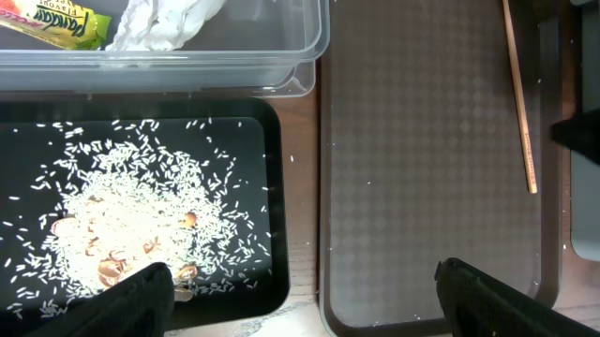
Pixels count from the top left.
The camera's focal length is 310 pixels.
Move the jaws to point at the snack wrapper at (57,21): how far each way? (Unit: millimeters) Use signs: + is right and down.
Answer: [-198, -72]
How far is the black tray at (250,141) from where the fingertips are? (Unit: millimeters)
Answer: 214
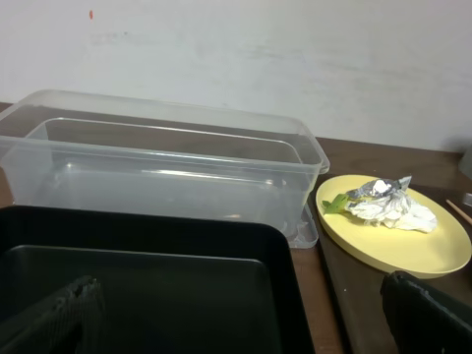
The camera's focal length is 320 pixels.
How far is the plate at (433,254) from where the fingertips are? (Unit: millimeters)
Answer: 364
